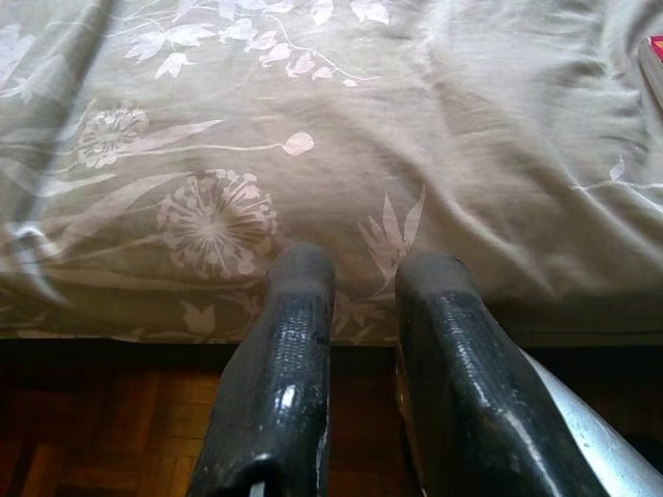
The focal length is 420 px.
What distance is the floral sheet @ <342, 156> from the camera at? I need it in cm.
29.8
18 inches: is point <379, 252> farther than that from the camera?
no
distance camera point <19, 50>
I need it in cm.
36.1
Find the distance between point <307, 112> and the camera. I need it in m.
0.315
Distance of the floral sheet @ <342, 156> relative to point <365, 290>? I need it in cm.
9.8
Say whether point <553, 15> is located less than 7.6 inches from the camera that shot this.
no
